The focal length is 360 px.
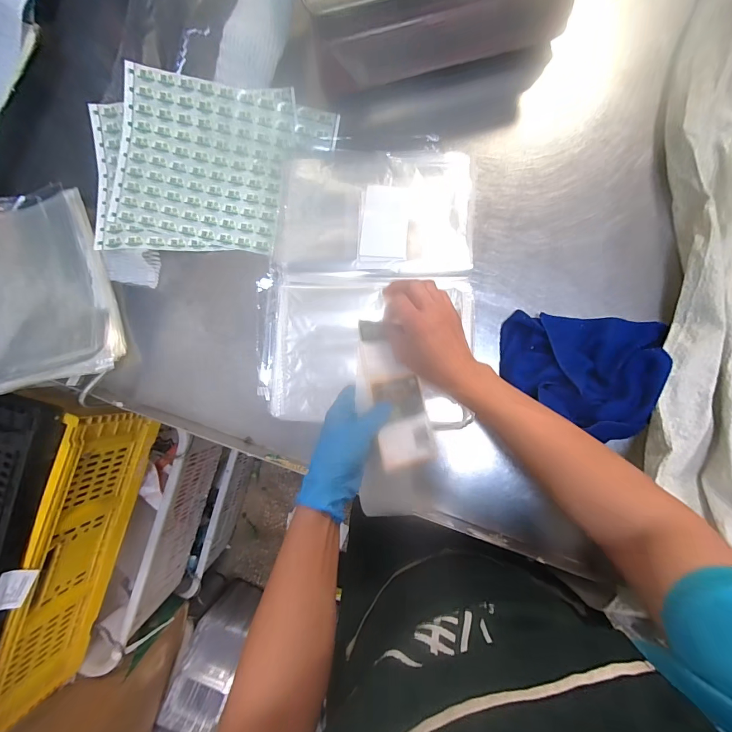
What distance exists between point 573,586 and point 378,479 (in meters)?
0.26

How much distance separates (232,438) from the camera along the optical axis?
499 millimetres

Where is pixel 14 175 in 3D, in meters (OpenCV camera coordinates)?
(-0.518, -0.280, 0.530)

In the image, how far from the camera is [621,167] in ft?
1.56

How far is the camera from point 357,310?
483 millimetres

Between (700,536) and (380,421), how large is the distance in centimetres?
28.0

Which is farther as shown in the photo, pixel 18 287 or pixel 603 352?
pixel 18 287

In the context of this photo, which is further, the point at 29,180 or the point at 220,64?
the point at 29,180

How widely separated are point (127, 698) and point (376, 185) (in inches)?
46.42

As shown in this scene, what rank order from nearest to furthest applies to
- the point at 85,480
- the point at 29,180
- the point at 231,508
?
1. the point at 29,180
2. the point at 85,480
3. the point at 231,508

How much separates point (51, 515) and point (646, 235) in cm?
98.3

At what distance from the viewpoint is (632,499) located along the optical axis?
0.30m

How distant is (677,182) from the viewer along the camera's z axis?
0.44 metres

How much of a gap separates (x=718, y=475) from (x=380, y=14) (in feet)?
2.18

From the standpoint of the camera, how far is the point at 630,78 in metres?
0.48

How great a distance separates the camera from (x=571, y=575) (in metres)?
0.42

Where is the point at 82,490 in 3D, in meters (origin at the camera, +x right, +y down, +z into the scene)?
(-0.526, 0.231, 0.668)

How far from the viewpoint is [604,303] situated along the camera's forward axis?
1.520ft

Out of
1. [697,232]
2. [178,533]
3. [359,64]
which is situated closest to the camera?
[697,232]

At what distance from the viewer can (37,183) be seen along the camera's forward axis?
0.55 meters

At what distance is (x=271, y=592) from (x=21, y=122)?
2.392 ft

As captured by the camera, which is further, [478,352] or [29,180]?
[29,180]

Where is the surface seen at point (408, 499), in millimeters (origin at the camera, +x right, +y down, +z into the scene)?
(51, 160, 431)
